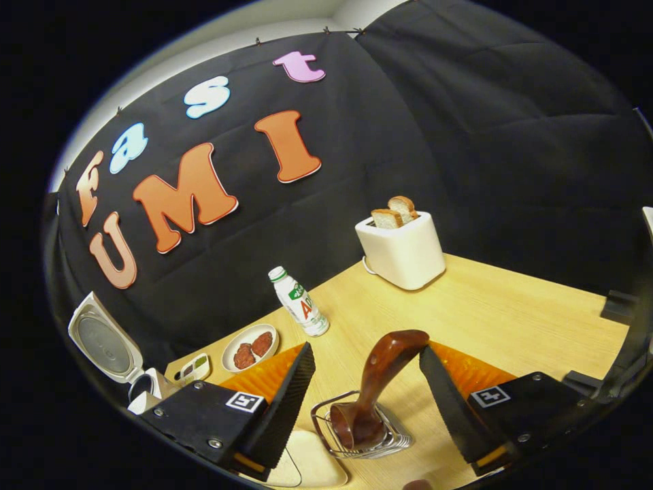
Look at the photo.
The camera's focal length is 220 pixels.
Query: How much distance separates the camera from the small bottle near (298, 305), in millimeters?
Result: Roughly 429 millimeters from the viewpoint.
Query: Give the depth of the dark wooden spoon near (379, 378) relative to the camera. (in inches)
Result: About 4.5 inches from the camera.
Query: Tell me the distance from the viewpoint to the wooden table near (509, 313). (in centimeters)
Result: About 23.6 centimeters from the camera.
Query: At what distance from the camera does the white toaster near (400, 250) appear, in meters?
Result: About 0.388 meters.
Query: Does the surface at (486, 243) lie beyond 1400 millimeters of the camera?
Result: No
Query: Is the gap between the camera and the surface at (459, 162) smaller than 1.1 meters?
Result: Yes
